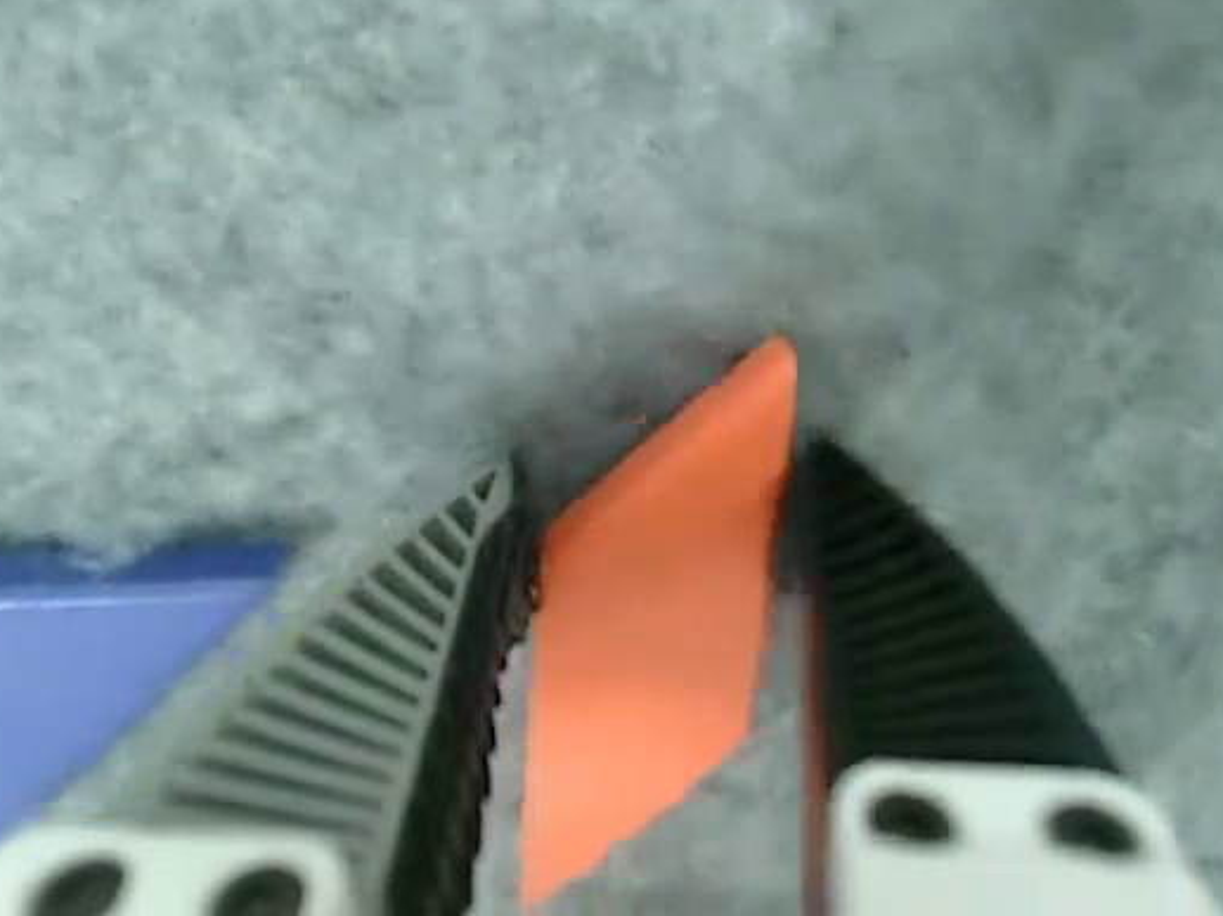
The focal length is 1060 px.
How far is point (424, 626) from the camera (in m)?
0.095
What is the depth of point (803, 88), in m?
0.099
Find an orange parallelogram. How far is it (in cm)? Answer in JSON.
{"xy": [649, 630], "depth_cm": 11.8}
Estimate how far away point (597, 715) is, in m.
0.123
